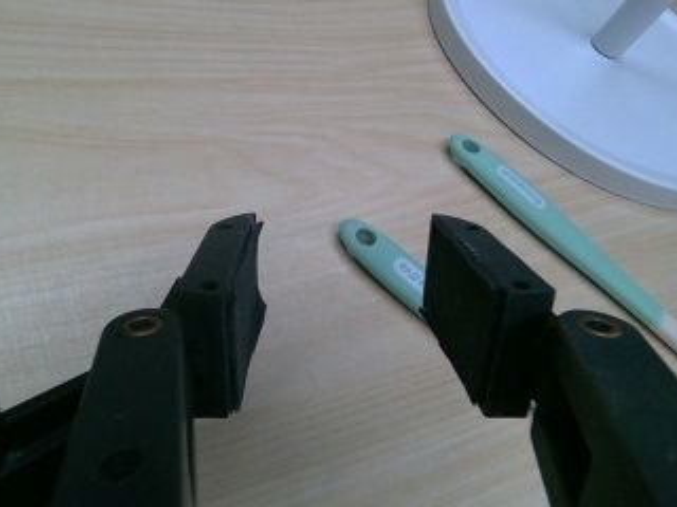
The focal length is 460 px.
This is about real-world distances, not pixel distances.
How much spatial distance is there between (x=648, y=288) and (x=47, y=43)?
0.829 ft

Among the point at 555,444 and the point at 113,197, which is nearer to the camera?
the point at 555,444

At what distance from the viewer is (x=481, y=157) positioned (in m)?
0.190

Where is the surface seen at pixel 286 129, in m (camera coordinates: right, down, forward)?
(-0.020, -0.048, 0.175)

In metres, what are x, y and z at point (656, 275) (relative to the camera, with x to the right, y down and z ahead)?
(0.135, 0.009, 0.201)

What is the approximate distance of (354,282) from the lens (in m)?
0.150

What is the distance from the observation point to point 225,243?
9.2 cm

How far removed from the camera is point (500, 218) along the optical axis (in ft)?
0.615

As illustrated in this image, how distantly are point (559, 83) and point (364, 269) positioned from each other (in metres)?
0.158

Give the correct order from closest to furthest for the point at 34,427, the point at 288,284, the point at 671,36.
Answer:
the point at 34,427, the point at 288,284, the point at 671,36

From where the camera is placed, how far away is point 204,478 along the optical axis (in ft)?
0.355

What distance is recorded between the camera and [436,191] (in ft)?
0.604

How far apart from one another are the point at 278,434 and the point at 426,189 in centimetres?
10.9

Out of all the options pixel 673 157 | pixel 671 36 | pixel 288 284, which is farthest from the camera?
pixel 671 36

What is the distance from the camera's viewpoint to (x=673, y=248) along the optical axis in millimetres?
215

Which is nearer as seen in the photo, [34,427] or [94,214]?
[34,427]

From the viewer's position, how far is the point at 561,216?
0.615 feet

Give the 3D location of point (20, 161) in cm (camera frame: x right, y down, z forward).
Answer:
(-9.7, -2.8, 13.3)

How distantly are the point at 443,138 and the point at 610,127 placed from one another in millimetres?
91

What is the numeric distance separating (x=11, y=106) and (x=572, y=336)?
169 millimetres

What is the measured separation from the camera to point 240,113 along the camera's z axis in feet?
0.563

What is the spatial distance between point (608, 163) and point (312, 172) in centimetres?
13.8

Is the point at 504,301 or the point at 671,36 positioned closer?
the point at 504,301
